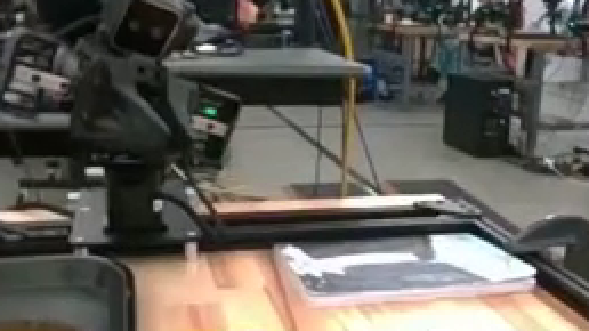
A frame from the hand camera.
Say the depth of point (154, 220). I'd say 753 millimeters.
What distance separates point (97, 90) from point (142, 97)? Around 40 millimeters, point to point.
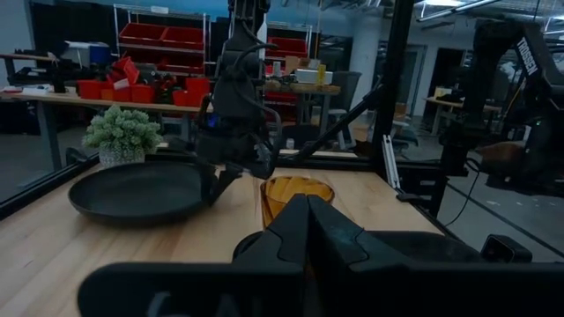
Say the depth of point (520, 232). I'd say 2341 millimeters.
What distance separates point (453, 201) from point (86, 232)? Around 3235 millimeters, point to point.
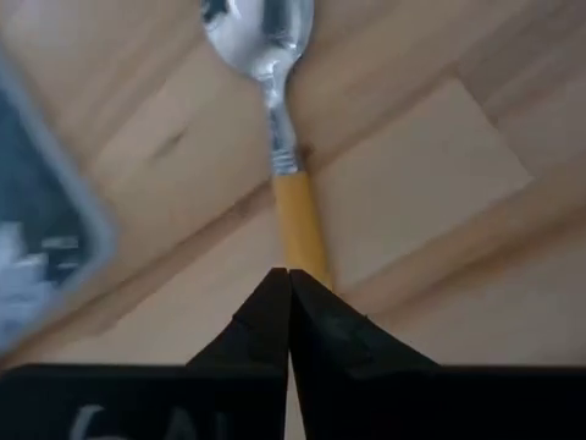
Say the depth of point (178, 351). I'd say 181 millimeters.
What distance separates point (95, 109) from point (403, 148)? Around 132 millimeters, point to point.
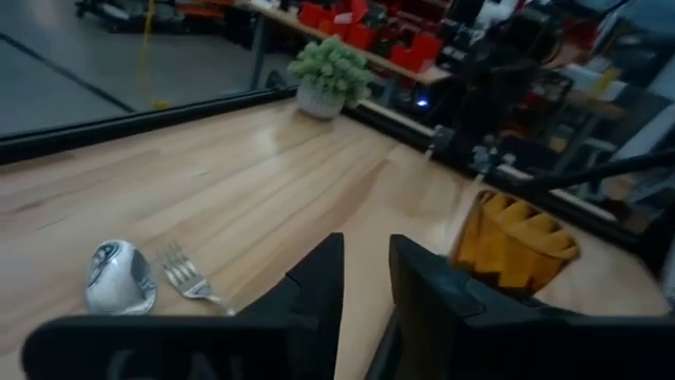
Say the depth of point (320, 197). I'd say 431 millimeters.
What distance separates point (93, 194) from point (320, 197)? Around 234 millimeters, point to point.
